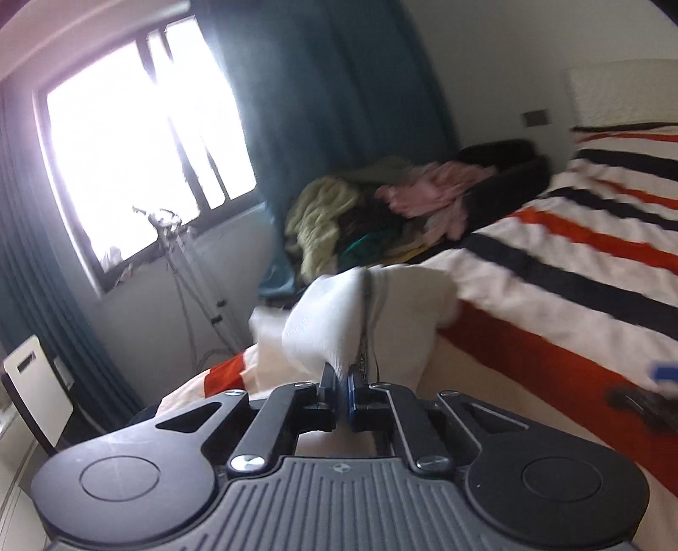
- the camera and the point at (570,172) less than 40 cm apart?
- no
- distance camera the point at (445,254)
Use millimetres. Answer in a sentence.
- The range from the camera to the point at (445,254) is 677 mm.
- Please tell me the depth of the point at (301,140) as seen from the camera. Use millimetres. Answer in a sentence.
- From the viewpoint of this photo, the point at (301,140) is 1513 mm away.
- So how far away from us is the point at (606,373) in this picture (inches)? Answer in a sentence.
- The point at (606,373) has a depth from the camera of 10.2 in.
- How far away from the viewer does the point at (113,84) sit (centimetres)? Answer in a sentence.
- Relative to the camera, the point at (113,84) sits at a depth of 117.7 cm.
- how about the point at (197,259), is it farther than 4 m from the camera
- no
